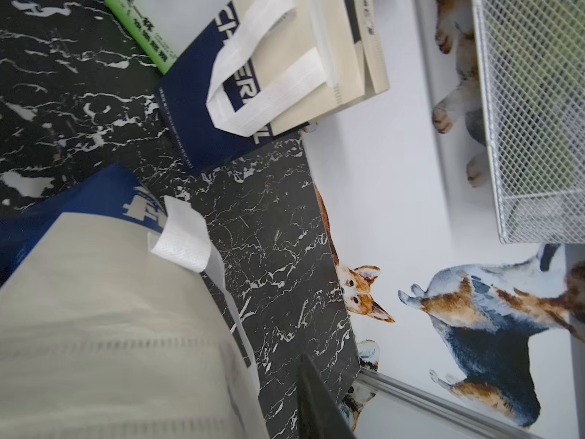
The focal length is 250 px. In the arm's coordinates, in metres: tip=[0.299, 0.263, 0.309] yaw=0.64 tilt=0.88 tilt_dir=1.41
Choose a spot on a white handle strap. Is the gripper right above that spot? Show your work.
White handle strap: at (305, 74)
Going straight down, the gripper lands at: (114, 286)
Error right in the picture ~ 0.085 m
Error up in the picture ~ 0.177 m
Picture right, in the arm's axes = (cos(yaw), sin(yaw)) = (cos(0.64), sin(0.64)) = (0.802, 0.597)
Picture up, in the arm's axes = (-sin(yaw), cos(yaw)) = (-0.597, 0.802)
Move = error right * picture right + error up * picture up = 0.085 * (0.802, 0.597) + 0.177 * (-0.597, 0.802) = (-0.037, 0.193) m
Target = tip + move = (0.299, 0.263) + (-0.037, 0.193) = (0.262, 0.456) m
Length of the move = sqrt((-0.037)**2 + 0.193**2) = 0.197 m
Lined up (within 0.02 m)? 0.197 >= 0.02, so no
